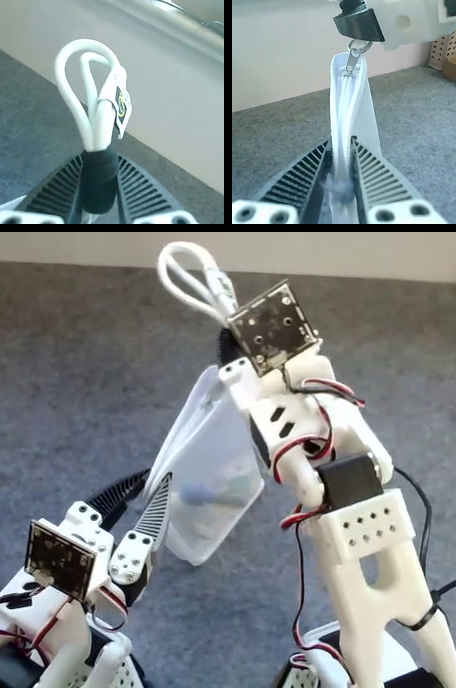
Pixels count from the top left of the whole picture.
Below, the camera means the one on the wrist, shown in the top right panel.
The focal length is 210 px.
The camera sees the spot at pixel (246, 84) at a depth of 488 mm.
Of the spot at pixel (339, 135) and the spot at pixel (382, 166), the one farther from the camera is the spot at pixel (339, 135).
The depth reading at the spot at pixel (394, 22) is 135 mm.
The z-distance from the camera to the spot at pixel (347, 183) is 120 mm.
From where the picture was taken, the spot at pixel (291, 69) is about 514 mm away.
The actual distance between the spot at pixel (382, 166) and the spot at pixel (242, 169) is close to 320 mm.
